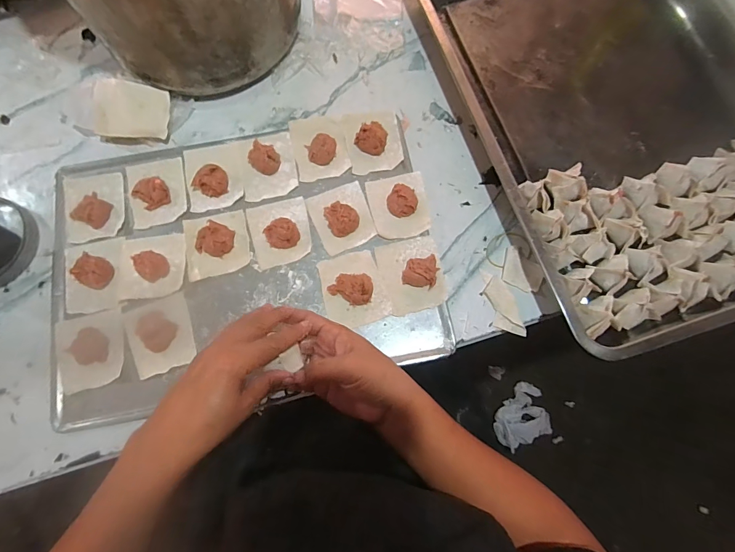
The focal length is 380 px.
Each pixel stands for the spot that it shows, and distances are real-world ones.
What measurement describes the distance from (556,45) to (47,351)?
30.69 inches

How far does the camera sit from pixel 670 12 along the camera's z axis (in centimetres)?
56.4

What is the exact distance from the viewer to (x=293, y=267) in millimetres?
460

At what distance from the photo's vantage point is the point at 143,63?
0.470 metres

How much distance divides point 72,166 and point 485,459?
60.1 cm

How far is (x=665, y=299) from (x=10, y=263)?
770 millimetres

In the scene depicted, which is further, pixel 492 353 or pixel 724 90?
pixel 492 353

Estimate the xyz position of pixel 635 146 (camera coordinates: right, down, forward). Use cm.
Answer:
(35.4, -17.0, 49.5)

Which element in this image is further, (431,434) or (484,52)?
(484,52)

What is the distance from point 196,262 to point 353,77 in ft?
1.088

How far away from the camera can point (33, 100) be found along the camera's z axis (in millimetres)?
533

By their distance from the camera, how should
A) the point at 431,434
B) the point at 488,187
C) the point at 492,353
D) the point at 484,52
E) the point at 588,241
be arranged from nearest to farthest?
the point at 431,434
the point at 588,241
the point at 488,187
the point at 484,52
the point at 492,353

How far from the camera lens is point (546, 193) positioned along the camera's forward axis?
457 mm

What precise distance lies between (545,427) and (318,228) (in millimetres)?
909

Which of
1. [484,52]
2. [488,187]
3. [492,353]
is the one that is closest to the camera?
[488,187]

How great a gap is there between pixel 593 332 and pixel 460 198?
0.218 metres

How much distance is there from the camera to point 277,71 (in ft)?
1.747

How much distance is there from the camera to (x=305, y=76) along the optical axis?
0.534 meters

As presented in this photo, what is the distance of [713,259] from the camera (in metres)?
0.453

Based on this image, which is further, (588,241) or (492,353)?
(492,353)

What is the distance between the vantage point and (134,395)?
0.420 m

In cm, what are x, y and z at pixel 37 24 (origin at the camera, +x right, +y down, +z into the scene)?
(-48.9, -37.2, 55.6)

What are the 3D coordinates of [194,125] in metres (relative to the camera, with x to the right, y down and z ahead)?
(-0.234, -0.204, 0.508)
